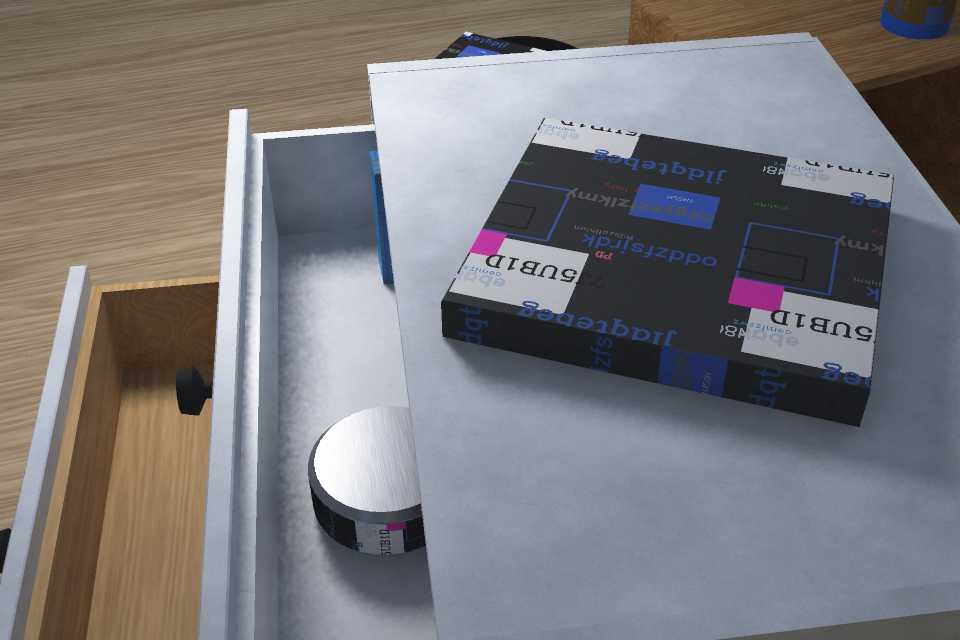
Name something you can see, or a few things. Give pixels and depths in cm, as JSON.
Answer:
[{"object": "box", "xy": [683, 268], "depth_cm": 57.5}]

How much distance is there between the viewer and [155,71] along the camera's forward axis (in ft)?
5.056

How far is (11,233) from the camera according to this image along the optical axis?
126.7 centimetres

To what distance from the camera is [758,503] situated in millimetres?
491

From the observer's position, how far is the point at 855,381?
1.682 ft

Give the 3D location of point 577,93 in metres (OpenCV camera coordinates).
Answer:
(0.064, -0.149, 0.755)

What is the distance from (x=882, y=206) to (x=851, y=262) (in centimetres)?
5.6

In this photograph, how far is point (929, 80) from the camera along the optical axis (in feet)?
4.178

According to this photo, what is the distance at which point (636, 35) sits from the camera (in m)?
1.161

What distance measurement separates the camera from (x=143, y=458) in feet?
2.725

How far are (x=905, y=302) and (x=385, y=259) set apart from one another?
13.32 inches

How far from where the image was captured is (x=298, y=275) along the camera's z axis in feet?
2.620

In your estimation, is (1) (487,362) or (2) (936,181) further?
(2) (936,181)

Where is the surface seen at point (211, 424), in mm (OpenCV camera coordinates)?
(-129, 50, 551)

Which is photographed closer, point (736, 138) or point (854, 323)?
point (854, 323)

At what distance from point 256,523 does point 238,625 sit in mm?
56

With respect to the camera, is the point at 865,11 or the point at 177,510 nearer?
the point at 177,510

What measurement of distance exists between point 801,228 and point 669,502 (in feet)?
0.612
